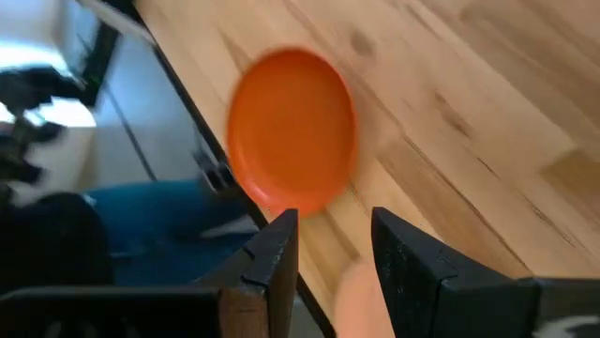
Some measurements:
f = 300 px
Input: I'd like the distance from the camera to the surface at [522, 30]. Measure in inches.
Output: around 9.6 in
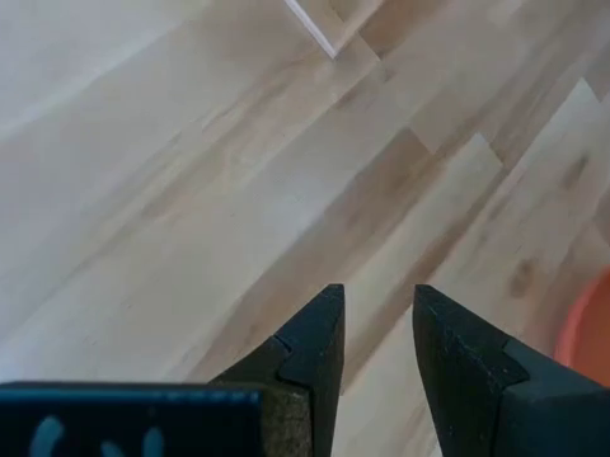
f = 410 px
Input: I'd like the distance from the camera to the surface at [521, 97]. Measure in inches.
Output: around 13.0 in
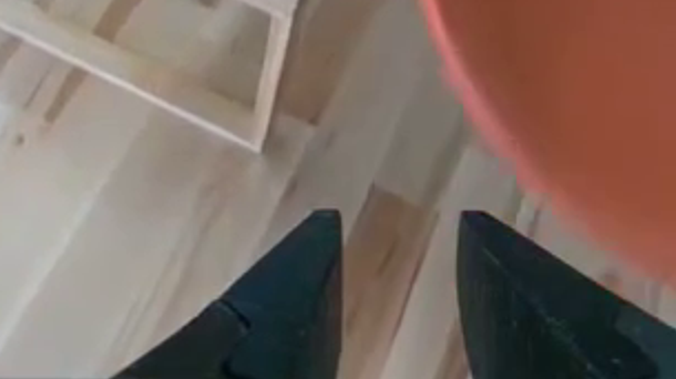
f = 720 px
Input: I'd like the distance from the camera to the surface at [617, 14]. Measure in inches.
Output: around 9.1 in
